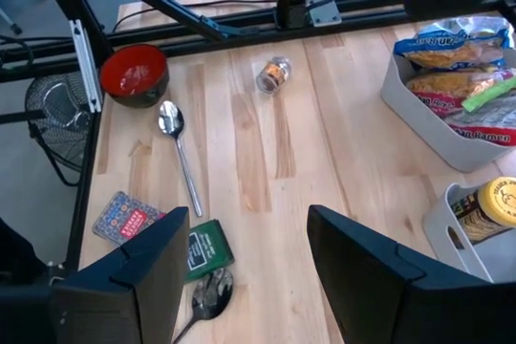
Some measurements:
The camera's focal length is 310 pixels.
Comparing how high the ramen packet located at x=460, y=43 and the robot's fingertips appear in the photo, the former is higher.
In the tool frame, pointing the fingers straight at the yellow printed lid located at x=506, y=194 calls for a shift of 25.9 cm to the right and 7.0 cm down.
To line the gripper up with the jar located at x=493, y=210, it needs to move 24.3 cm to the right.
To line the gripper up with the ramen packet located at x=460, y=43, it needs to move 27.0 cm to the right.
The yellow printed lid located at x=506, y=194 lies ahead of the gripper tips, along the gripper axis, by 17.3 cm.
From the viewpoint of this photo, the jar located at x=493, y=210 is 29.2 cm away.
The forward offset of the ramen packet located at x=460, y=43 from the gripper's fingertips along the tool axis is 30.5 cm.
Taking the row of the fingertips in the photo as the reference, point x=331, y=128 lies above it.
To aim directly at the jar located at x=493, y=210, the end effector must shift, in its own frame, down.
